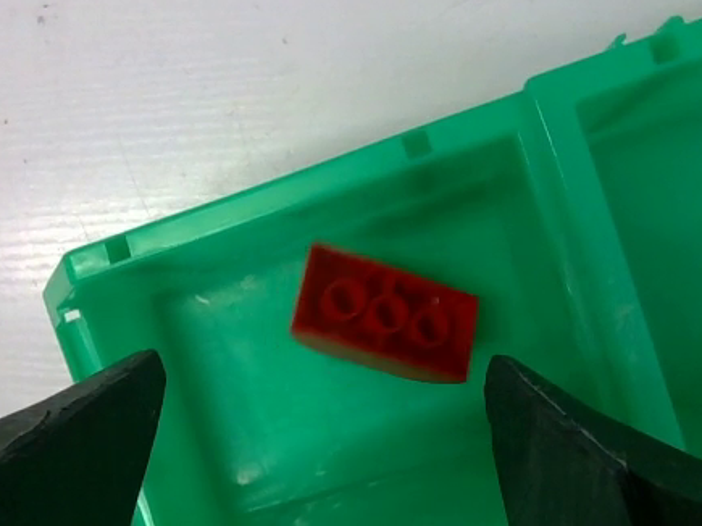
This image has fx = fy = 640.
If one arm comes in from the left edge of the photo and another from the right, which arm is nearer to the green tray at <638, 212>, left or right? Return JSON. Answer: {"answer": "right"}
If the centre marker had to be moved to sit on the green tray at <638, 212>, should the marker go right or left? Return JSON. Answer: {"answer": "right"}
